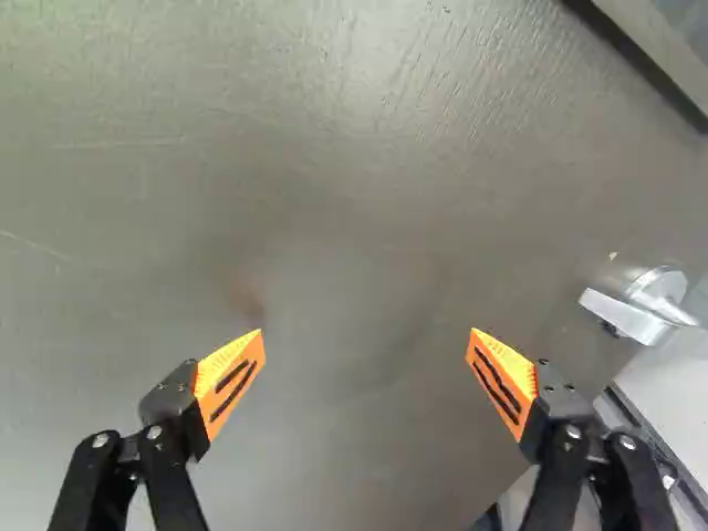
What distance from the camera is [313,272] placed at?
0.671ft

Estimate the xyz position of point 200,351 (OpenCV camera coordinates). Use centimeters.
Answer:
(-13.1, 6.1, 21.1)

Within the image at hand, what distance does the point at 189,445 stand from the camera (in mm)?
109

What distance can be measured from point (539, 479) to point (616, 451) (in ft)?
0.118

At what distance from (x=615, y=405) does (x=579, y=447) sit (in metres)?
0.847

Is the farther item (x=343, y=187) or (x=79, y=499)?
(x=343, y=187)

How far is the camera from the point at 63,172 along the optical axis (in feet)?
0.481

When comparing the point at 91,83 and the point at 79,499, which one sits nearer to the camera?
the point at 79,499

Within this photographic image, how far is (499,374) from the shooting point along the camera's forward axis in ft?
0.465

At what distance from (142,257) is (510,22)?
0.283 m

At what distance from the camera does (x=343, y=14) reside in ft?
0.477

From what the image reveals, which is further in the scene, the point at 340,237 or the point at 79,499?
the point at 340,237

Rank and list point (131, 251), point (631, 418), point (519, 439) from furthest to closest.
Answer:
1. point (631, 418)
2. point (131, 251)
3. point (519, 439)

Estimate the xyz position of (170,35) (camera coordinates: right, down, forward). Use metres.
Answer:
(-0.102, -0.126, 0.134)

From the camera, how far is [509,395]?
0.133m

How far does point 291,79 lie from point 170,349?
209 millimetres

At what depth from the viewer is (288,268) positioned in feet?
0.653

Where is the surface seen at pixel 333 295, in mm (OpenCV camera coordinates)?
(-24, 16, 211)

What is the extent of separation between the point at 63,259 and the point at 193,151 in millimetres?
111

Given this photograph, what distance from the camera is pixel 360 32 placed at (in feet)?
0.494

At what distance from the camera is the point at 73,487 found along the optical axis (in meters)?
0.081

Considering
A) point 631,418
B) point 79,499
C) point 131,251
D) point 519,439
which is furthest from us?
point 631,418

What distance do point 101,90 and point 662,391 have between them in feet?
3.363
